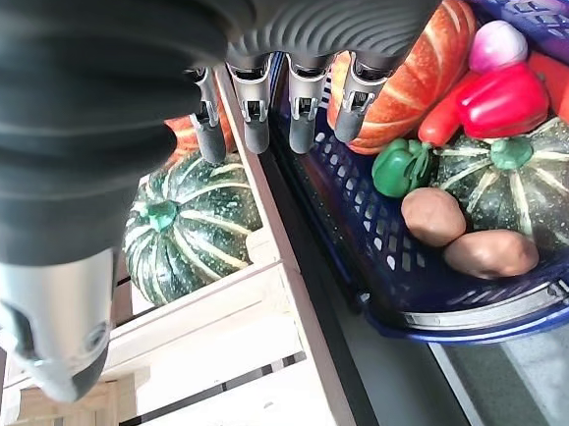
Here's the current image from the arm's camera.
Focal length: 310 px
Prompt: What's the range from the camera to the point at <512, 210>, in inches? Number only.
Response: 16.4

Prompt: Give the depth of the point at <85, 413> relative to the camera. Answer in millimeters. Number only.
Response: 411

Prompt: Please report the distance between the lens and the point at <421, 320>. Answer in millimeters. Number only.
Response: 267

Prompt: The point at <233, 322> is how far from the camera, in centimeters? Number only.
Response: 46.3

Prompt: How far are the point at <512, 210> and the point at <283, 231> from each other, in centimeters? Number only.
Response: 30.6

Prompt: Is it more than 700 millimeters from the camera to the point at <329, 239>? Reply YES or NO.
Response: NO

